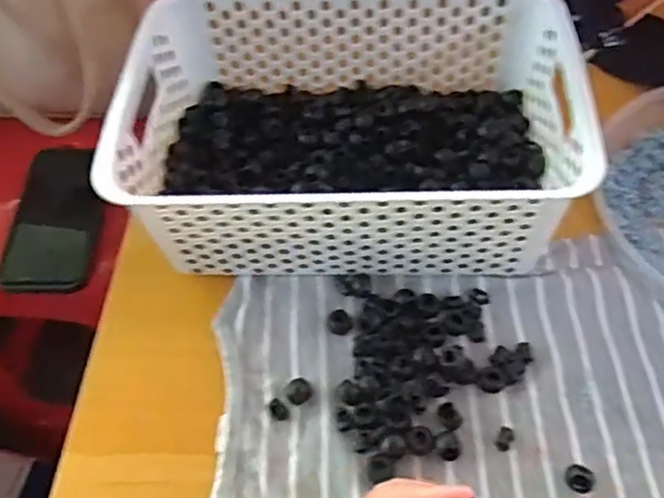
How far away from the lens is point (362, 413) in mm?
413

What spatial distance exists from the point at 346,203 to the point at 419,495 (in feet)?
0.559

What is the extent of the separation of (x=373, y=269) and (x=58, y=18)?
35.1cm

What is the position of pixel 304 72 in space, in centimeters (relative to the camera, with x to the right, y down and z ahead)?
(-2.3, -14.9, 54.4)

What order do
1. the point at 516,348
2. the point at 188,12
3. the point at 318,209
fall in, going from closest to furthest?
the point at 318,209
the point at 516,348
the point at 188,12

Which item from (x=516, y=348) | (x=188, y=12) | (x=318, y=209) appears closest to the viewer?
(x=318, y=209)

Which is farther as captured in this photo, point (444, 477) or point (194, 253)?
point (194, 253)

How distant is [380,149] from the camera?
1.651 ft

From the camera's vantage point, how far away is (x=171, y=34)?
498 mm

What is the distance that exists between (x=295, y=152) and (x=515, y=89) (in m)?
0.189

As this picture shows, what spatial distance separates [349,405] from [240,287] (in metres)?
0.121

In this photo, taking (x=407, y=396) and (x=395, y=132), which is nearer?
(x=407, y=396)

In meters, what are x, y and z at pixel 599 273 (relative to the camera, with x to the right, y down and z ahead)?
(0.194, 0.018, 0.462)

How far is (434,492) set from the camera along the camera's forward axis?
1.008ft

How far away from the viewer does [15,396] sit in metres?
0.761

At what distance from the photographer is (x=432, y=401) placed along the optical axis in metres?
0.417

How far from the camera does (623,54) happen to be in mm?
664

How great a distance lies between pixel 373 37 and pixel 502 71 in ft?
0.367

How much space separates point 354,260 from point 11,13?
0.391 metres

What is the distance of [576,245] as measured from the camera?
1.556ft

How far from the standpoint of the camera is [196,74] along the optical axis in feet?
1.759

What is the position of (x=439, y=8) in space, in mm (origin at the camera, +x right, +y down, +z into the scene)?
(84, -187, 497)

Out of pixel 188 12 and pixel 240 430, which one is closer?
pixel 240 430
